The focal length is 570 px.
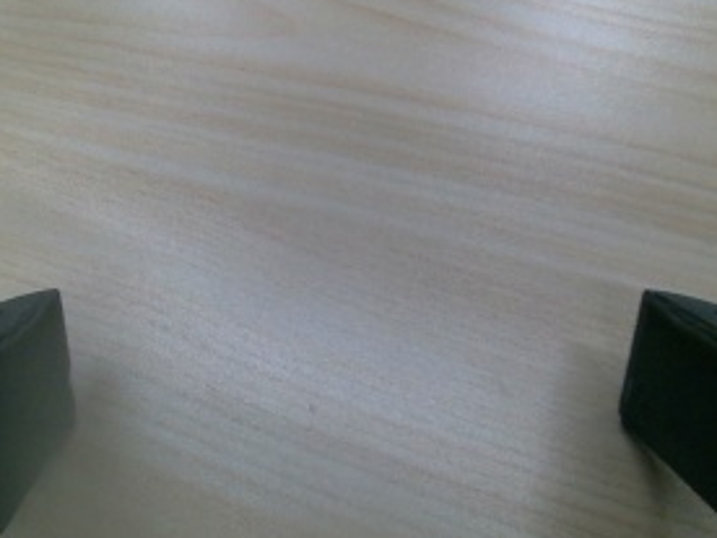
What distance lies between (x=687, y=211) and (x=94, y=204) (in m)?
0.136

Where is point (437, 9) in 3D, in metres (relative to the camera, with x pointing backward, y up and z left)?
(-0.162, 0.073, -0.022)

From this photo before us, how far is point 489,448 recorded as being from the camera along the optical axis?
4.29 inches

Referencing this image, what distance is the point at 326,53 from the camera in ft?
0.497

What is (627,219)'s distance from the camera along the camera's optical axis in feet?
0.443

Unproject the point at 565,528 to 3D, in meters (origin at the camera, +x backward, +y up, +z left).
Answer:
(-0.104, -0.046, -0.036)

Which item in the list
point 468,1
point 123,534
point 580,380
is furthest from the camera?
point 468,1

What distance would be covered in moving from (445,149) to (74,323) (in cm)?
9.4

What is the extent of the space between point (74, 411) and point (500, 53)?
0.136m

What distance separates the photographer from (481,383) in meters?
0.114

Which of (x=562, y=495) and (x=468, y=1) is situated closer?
(x=562, y=495)

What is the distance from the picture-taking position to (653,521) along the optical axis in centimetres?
10.6

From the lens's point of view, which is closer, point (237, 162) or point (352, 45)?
point (237, 162)

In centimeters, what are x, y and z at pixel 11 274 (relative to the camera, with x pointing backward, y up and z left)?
(-11.6, -0.1, 7.6)

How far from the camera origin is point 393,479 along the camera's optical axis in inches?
4.12

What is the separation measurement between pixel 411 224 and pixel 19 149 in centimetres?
9.7

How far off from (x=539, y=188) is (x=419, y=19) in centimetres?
6.1

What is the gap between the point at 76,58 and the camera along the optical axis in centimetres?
14.4

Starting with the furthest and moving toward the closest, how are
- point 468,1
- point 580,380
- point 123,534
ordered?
point 468,1
point 580,380
point 123,534

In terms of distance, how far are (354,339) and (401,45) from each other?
0.278 feet

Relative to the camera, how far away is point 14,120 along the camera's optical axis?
0.134 meters

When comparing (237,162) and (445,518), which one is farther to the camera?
(237,162)

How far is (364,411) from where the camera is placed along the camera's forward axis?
4.32 inches
